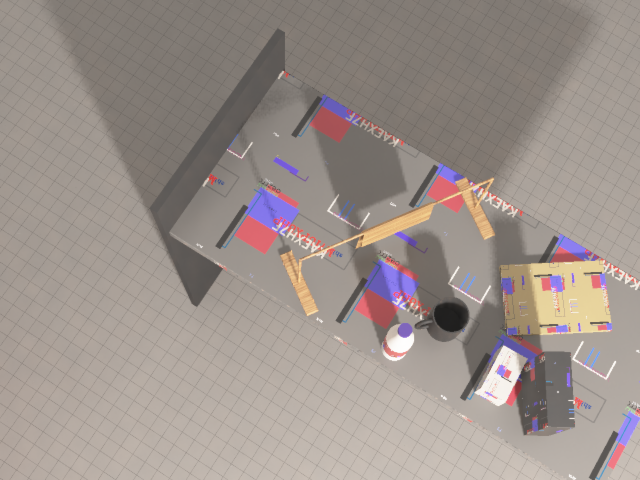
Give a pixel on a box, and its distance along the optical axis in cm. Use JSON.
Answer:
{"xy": [547, 394], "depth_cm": 209.0}

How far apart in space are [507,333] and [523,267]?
16.5 cm

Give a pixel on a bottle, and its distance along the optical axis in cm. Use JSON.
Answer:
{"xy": [398, 341], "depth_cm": 215.7}

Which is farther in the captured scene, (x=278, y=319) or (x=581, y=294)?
(x=278, y=319)

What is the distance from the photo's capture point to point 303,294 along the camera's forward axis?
7.686 feet

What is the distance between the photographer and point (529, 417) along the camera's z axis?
7.315 feet

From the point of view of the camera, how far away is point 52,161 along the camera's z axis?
3305mm

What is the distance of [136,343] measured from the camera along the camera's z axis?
3148 millimetres

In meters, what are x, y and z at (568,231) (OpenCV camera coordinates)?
(0.827, -0.028, 3.296)

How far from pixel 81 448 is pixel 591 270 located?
1.65 metres

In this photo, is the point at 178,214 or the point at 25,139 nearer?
the point at 178,214

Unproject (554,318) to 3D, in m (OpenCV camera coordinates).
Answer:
(0.555, 0.186, 2.342)

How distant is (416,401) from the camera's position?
3127mm

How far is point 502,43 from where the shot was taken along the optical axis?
347.7 centimetres

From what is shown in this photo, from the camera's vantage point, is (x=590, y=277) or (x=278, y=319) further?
(x=278, y=319)

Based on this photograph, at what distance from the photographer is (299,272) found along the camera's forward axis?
2243 millimetres

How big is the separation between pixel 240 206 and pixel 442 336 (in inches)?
22.80

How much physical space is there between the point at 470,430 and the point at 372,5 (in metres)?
1.51

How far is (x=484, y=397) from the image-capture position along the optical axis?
229.2 cm
